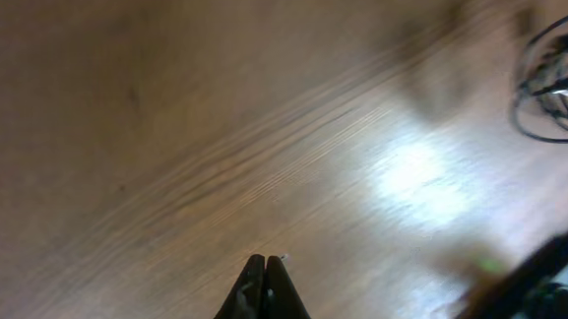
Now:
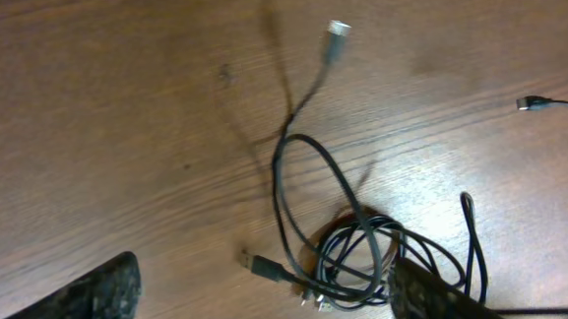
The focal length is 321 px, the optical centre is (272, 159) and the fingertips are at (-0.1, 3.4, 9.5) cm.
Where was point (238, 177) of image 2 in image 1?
[174, 185]
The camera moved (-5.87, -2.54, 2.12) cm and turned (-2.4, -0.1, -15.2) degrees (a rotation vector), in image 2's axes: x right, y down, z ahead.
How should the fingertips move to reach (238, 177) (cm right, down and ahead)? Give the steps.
Same point in image 1: (174, 185)
Lens distortion: small
Without the rotation = (174, 185) rotated by (2.4, 0.1, 15.2) degrees = (173, 145)
Parallax in x = 173 - 238 = -65 px
Pixels from centre = 173 - 272 = -99 px
Depth = (focal length * move right - pixels from centre * move ahead) / parallax = (321 * (-5.87) - (-99) * 2.12) / (-65) = (-1884.27 - (-209.88)) / (-65) = -1674.39 / (-65) = 25.8 cm
Right of the camera = (x - centre x) * depth / focal length = (238 - 272) * 25.8 / 321 = -2.7 cm
Down from the camera = (y - centre y) * depth / focal length = (177 - 159) * 25.8 / 321 = 1.4 cm
Offset = (right, down, depth) - fingertips = (-2.7, 1.4, 25.8) - (-0.1, 3.4, 9.5) = (-2.6, -2.0, 16.3) cm
Between the fingers? no
